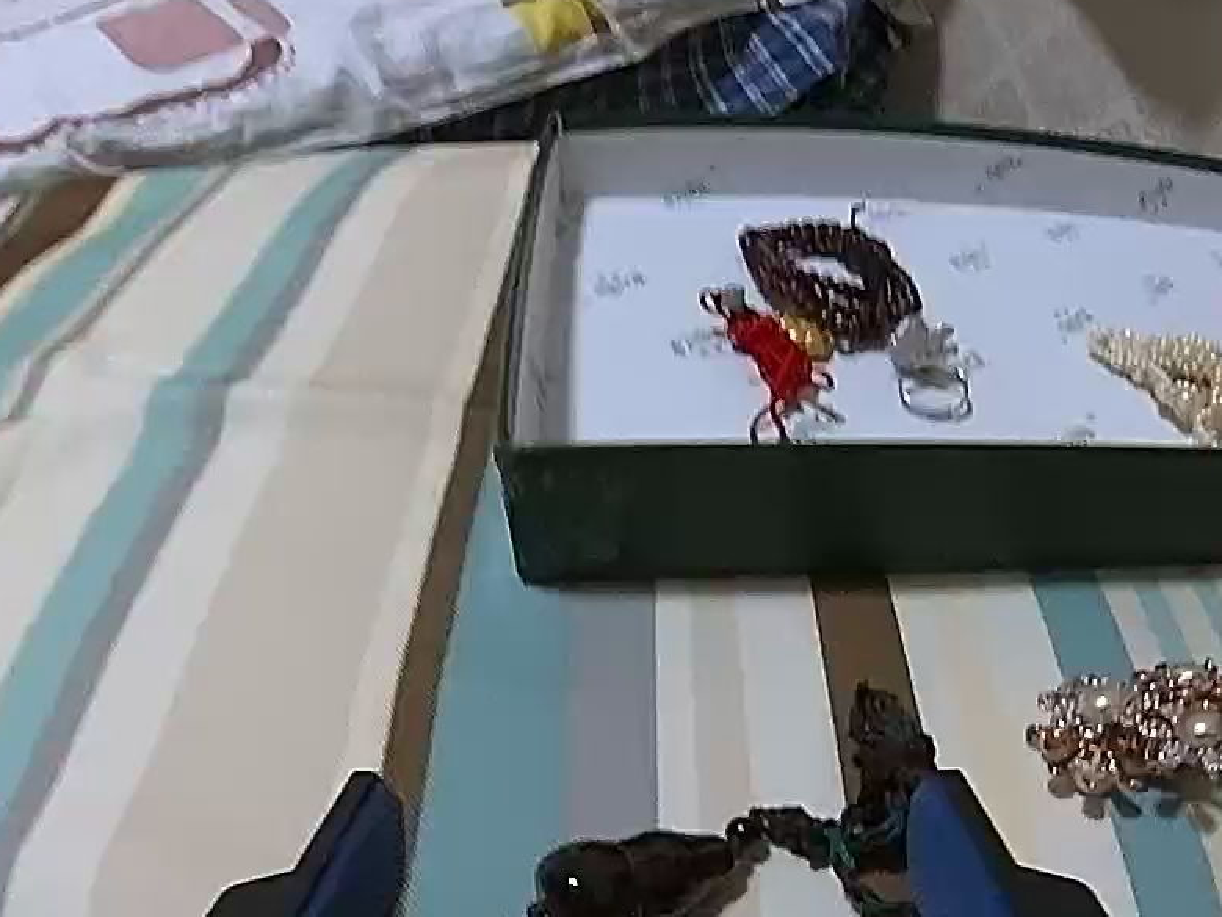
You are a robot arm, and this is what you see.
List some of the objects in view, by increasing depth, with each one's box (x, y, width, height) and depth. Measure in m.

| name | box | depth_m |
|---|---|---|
| red tassel charm | [702, 287, 136, 155] | 0.246 |
| silver brooch | [887, 315, 86, 107] | 0.262 |
| dark brown bead bracelet | [739, 207, 182, 146] | 0.268 |

